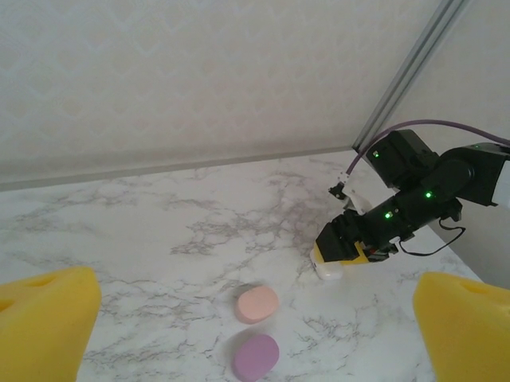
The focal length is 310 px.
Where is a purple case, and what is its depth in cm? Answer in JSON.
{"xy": [256, 356], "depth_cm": 36.5}
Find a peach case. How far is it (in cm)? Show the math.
Pixel: (256, 304)
Edge pixels: (236, 314), (276, 294)
Size in pixels = sqrt((276 - 236)^2 + (314 - 294)^2) = 45 px
Physical size: about 6.1 cm
Distance = focal length * physical size / size in pixels = 310 * 6.1 / 45 = 42.0 cm
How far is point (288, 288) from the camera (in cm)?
47.5
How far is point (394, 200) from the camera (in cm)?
43.0
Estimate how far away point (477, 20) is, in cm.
62.6
